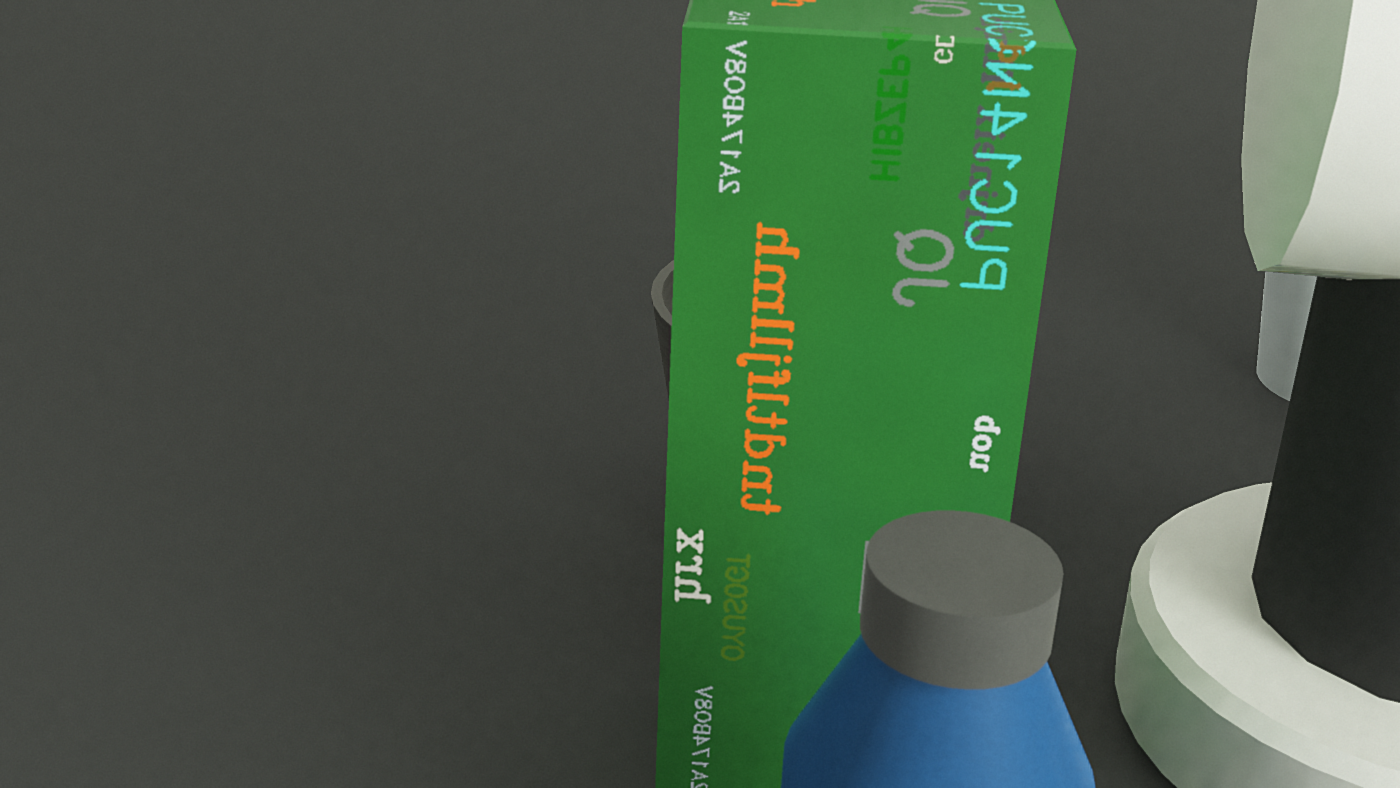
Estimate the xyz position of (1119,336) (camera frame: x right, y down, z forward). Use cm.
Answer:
(15.6, -2.1, 65.3)

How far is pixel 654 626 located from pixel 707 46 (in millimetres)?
213

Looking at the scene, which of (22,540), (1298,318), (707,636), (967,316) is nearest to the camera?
(967,316)

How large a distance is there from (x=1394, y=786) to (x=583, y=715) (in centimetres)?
18.9

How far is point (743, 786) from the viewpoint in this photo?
0.376 meters

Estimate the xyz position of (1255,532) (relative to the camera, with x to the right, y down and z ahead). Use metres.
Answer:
(0.146, 0.037, 0.464)

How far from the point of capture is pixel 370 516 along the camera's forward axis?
52.0 centimetres

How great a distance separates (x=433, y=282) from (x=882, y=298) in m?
0.376

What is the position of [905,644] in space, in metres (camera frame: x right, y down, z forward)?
(0.031, 0.037, 0.263)

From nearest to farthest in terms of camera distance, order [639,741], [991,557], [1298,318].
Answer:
[991,557] < [639,741] < [1298,318]

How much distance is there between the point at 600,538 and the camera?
514mm

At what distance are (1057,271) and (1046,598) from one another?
46.0cm

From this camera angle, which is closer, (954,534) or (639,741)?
(954,534)

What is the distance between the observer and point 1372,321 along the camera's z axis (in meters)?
0.378

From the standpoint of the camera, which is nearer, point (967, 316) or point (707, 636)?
point (967, 316)

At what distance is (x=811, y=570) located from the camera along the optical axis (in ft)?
1.148

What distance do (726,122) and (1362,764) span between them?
0.202 metres

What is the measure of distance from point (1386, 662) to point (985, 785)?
0.568 feet

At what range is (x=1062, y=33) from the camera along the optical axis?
0.999ft

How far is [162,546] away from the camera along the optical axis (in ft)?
1.645

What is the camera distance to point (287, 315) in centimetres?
64.1

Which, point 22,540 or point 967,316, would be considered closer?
point 967,316

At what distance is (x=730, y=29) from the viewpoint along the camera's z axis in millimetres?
301
